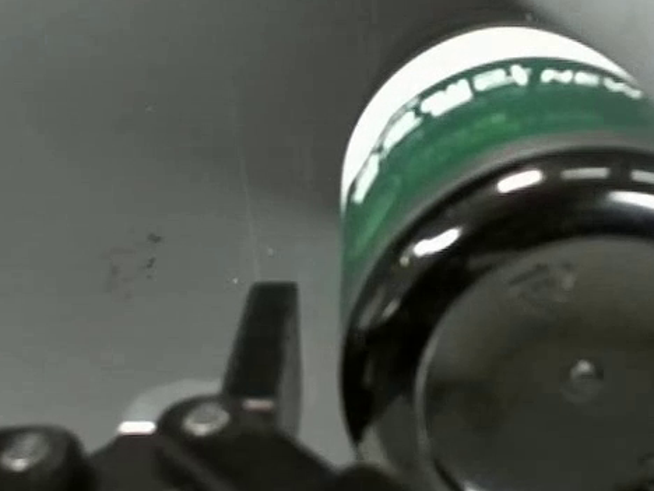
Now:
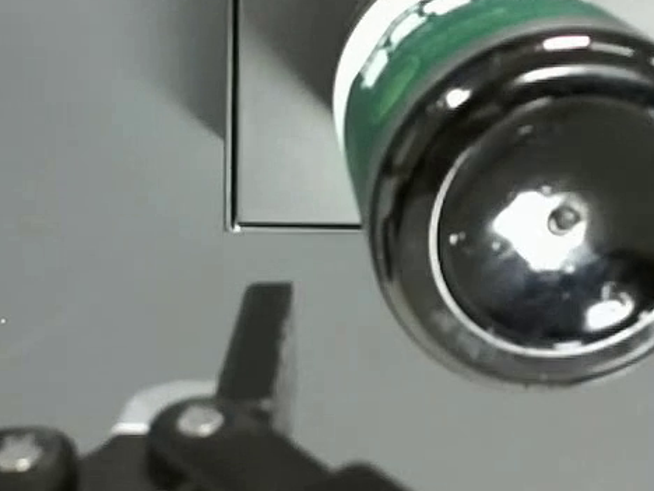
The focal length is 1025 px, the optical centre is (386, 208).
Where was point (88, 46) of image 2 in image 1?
out of view
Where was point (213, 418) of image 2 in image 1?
on the gripper
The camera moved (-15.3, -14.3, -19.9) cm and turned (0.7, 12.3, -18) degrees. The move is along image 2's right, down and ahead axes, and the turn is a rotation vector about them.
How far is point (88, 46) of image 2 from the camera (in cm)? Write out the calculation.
Match in image 1: out of view, so can't triangulate
Depth by eye ≈ 33.9 cm
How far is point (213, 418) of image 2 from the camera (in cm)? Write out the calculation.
Match in image 1: it moves with the camera, so can't triangulate
Depth by eye ≈ 11.6 cm
